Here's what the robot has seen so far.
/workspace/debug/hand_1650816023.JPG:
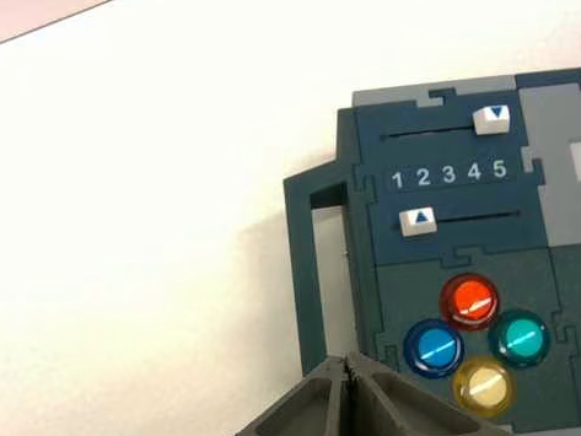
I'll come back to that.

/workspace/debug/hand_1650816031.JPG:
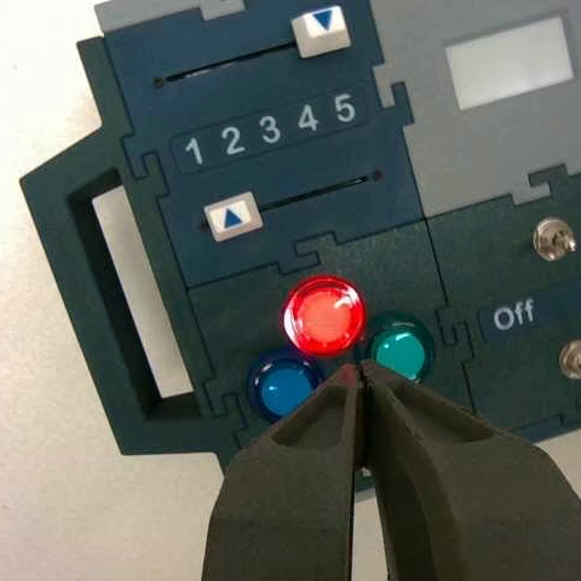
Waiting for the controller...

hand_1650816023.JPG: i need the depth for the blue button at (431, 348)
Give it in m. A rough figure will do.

0.28 meters

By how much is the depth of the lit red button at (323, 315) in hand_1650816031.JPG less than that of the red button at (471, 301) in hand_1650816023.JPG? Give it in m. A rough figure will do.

0.08 meters

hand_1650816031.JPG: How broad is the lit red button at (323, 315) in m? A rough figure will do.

0.03 meters

